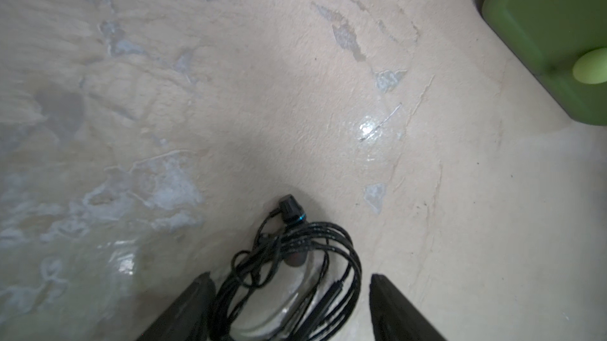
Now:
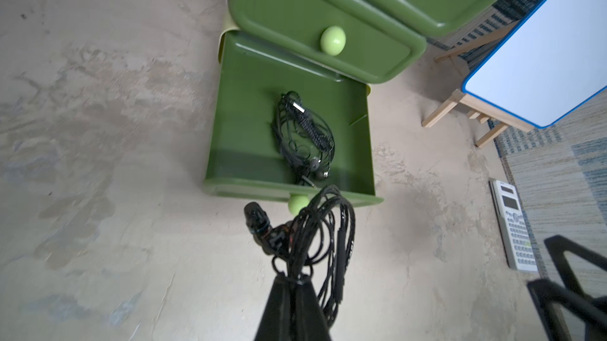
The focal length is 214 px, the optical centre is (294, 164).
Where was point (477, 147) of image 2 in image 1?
out of view
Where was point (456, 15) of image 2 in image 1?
out of view
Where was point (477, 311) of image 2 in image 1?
out of view
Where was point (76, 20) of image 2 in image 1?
out of view
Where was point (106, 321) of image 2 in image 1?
[375, 76]
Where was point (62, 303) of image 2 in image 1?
[346, 25]
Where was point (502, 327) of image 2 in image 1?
out of view
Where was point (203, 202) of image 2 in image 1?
[469, 15]
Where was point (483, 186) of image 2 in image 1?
out of view
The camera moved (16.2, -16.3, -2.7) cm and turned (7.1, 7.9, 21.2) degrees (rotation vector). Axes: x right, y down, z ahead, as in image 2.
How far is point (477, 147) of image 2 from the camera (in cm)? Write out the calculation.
In image 1: out of view, so can't triangulate
Estimated depth ≈ 49.7 cm
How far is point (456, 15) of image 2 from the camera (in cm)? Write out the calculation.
In image 1: out of view, so can't triangulate
Estimated depth ≈ 17.2 cm
